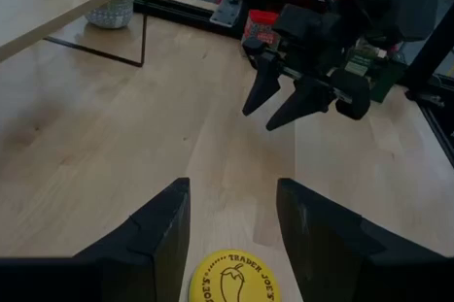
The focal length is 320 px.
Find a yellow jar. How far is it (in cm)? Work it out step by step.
Position in the image: (233, 286)
Endpoints: (191, 280), (275, 280)
Span in pixels = 275 - 191 = 84 px
Actual span: about 4.6 cm
Distance from the camera = focal length * actual span / span in pixels = 320 * 4.6 / 84 = 17.5 cm
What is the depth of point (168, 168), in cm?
36.2
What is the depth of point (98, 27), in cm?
59.2
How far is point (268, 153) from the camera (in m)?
0.412
